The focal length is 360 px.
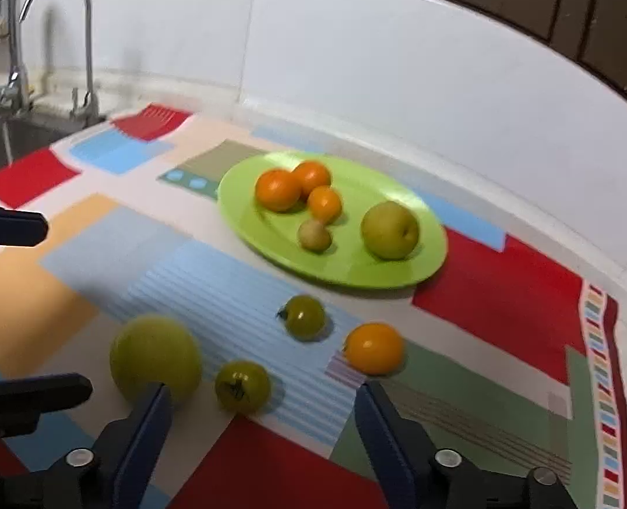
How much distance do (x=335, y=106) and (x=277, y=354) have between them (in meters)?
0.333

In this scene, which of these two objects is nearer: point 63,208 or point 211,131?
point 63,208

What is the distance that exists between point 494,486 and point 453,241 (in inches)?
12.82

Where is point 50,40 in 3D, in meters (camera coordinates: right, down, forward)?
(-0.531, -0.485, 0.511)

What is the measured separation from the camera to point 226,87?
0.466m

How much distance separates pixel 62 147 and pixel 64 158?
0.024 m

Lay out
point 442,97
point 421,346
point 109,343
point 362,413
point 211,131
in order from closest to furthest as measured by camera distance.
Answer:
point 362,413 < point 109,343 < point 421,346 < point 442,97 < point 211,131

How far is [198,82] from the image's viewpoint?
1.564 ft

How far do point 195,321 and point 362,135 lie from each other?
0.320 meters

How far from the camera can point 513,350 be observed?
0.265m

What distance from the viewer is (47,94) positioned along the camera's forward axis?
566 millimetres

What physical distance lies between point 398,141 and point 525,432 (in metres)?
0.344

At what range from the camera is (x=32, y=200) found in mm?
275

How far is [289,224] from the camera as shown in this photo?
31.7cm

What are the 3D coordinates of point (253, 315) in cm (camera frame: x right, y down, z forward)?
(-4.0, 4.1, 23.2)

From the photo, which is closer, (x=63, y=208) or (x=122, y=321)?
(x=122, y=321)

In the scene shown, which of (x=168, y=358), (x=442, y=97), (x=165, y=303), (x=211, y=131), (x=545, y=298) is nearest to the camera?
(x=168, y=358)

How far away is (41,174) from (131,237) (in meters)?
0.178

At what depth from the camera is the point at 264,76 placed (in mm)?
438

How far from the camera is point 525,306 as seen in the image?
0.315 meters

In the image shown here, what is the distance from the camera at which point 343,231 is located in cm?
32.8

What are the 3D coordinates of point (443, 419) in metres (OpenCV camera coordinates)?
(0.086, 0.102, 0.201)

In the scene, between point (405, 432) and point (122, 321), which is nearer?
point (405, 432)
